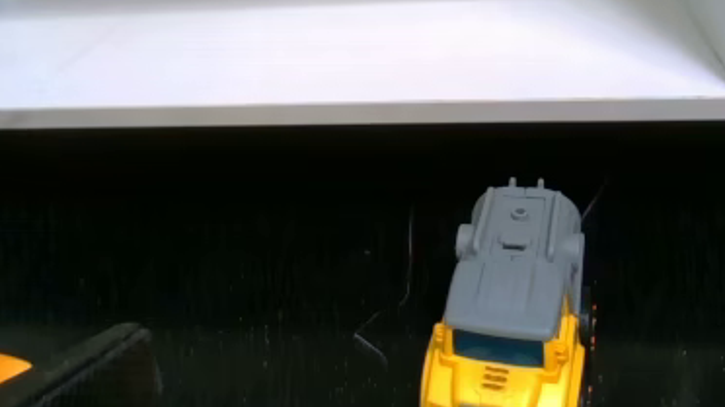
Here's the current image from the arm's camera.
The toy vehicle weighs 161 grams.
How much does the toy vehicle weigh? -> The toy vehicle weighs 161 grams.
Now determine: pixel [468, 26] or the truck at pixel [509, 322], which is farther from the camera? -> pixel [468, 26]
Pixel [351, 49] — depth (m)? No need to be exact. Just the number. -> 0.35
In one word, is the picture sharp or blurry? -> Blurry
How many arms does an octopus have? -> An octopus has eight arms.
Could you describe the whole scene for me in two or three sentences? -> A toy truck with a yellow front and a grey back rests on a dark surface marked with pale scratches or fibres. A bright white surface with a straight edge runs across the top of the view. At the lower left, a dark object and a bit of orange poke into the frame.
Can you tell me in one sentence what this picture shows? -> A yellow and grey toy truck sits on a dark, scratched surface below a white ledge or panel.
